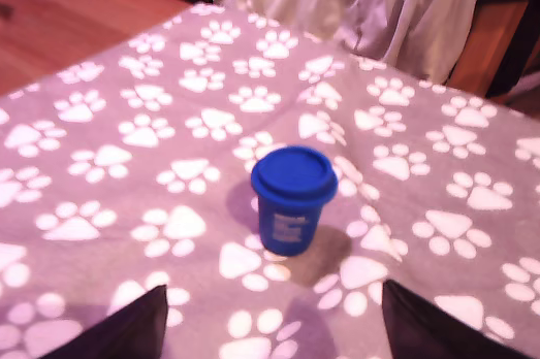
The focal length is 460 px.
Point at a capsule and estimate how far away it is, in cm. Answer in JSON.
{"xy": [292, 198], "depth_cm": 18.2}
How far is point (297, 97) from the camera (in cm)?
30.8
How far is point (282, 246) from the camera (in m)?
0.20
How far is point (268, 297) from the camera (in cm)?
19.1
